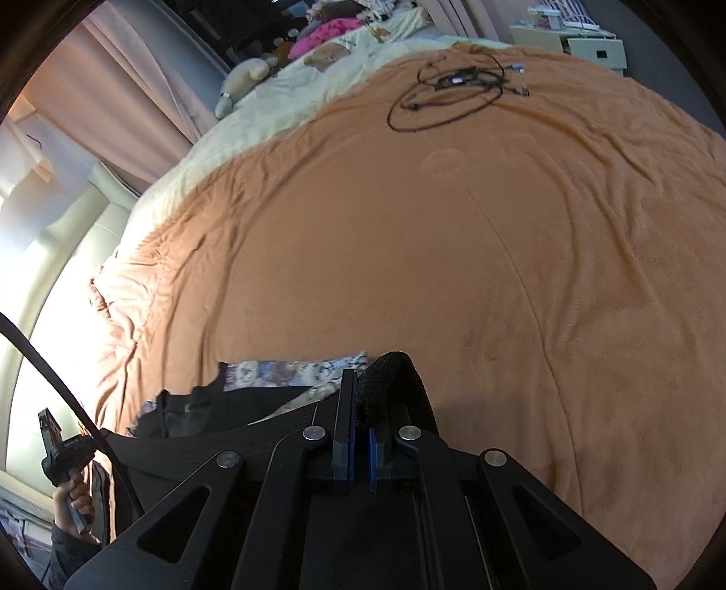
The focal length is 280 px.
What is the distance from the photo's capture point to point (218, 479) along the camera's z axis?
55 millimetres

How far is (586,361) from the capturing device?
149 millimetres

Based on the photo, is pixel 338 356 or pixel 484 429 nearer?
pixel 484 429

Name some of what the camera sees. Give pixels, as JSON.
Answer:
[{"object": "garment", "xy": [254, 400]}, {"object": "blanket", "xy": [408, 250]}, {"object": "coiled black cable", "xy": [453, 91]}, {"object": "white nightstand", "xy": [580, 41]}]

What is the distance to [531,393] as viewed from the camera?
0.163m

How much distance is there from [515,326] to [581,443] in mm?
105

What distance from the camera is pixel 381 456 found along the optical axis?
0.072 meters

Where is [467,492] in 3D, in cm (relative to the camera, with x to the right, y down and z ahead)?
(3.0, 5.1, 6.2)

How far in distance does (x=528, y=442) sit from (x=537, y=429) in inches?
0.42

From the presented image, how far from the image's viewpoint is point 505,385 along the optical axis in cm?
17.7

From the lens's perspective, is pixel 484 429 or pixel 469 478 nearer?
pixel 469 478

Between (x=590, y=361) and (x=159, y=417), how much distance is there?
512 mm

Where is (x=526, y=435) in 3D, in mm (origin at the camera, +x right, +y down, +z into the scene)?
(109, 84, 149)

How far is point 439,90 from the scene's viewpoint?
1.279ft

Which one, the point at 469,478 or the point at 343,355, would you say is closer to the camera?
the point at 469,478

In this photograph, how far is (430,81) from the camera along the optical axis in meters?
0.417

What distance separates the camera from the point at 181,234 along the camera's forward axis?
27.06 inches
